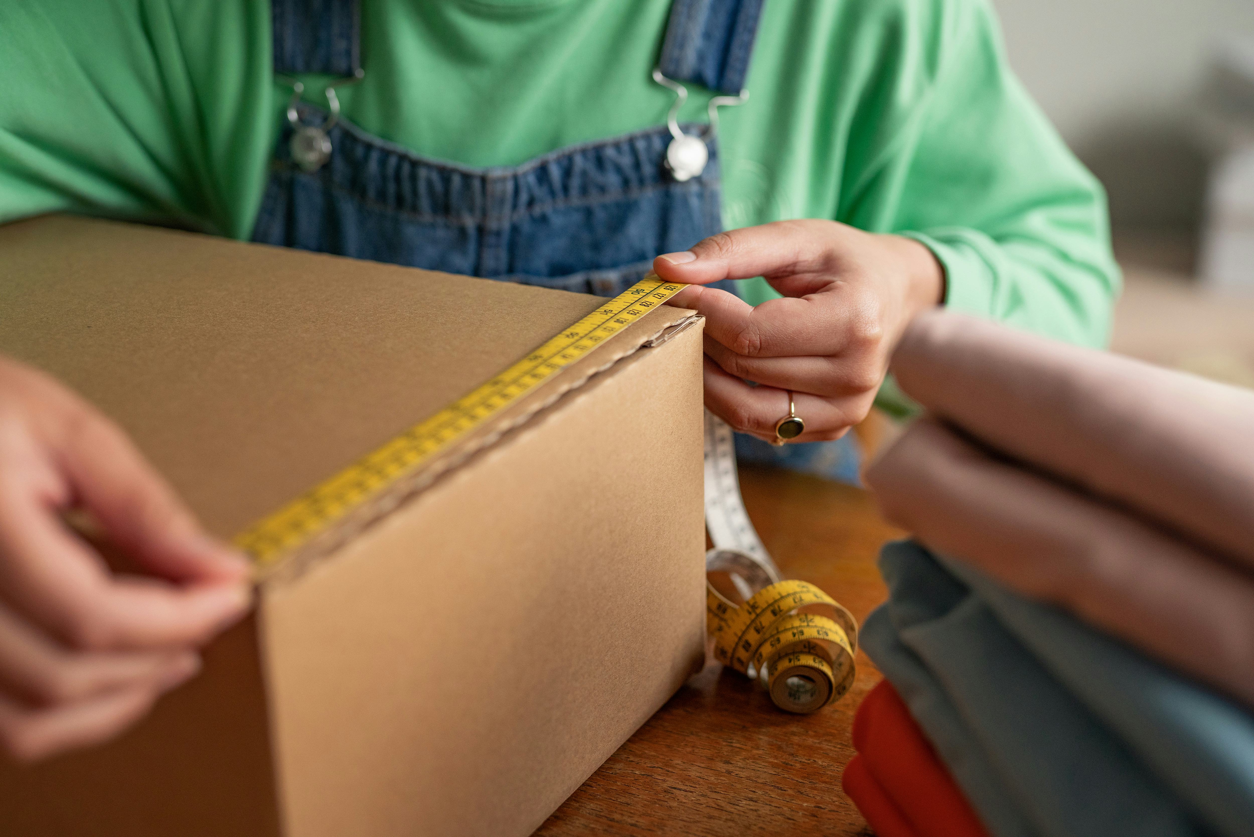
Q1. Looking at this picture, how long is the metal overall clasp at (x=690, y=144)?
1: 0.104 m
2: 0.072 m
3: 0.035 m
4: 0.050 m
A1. 4

